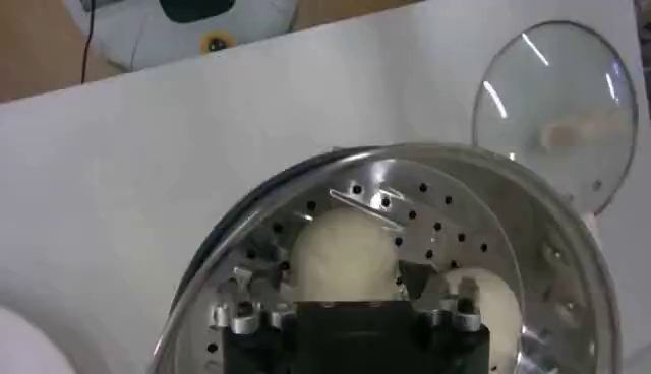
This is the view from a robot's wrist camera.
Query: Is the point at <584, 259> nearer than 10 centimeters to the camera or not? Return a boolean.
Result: False
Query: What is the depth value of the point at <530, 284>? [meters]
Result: Approximately 0.264 meters
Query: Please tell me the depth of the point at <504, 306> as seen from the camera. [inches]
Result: Approximately 8.8 inches
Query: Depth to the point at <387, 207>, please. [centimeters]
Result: Approximately 24.9 centimeters
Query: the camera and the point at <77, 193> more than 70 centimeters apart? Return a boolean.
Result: False
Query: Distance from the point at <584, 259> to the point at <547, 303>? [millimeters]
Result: Approximately 60 millimeters
